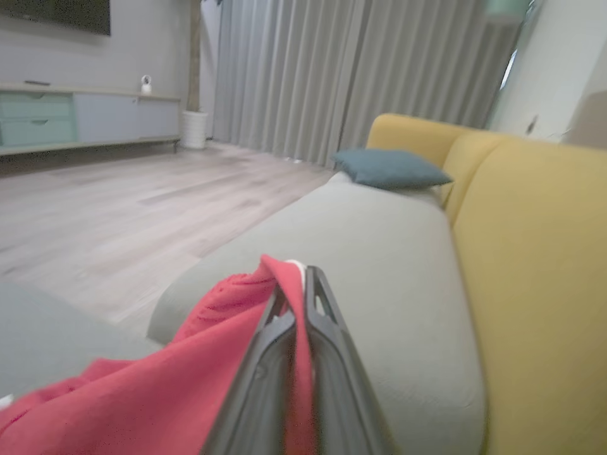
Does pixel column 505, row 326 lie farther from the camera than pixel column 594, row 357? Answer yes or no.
yes
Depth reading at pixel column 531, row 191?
about 25.2 inches
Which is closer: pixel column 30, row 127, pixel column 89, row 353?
pixel column 89, row 353
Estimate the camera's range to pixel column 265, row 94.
about 147.0 inches
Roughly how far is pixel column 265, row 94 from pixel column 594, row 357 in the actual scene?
about 153.0 inches
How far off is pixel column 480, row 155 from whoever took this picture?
about 52.0 inches
